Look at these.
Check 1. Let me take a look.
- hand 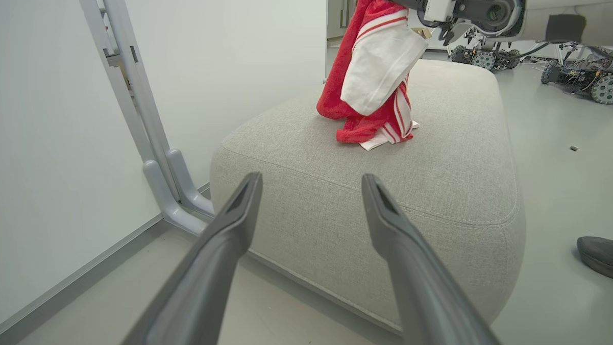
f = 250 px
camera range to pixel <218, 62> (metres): 0.73
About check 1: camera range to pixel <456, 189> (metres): 0.34
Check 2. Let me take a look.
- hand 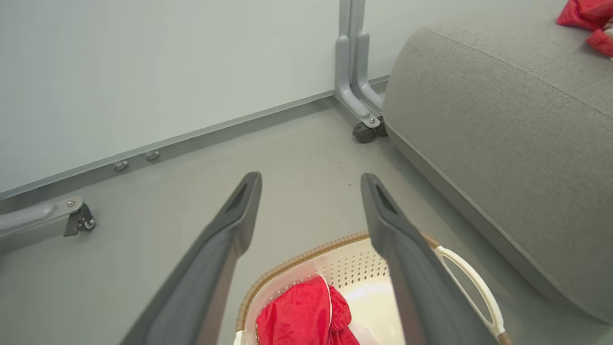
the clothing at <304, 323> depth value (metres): 0.34
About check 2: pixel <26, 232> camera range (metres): 0.54
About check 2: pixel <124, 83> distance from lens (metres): 0.53
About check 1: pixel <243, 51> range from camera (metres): 0.81
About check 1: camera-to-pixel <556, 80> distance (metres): 1.96
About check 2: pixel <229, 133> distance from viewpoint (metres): 0.78
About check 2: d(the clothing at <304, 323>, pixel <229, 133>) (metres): 0.60
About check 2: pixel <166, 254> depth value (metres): 0.53
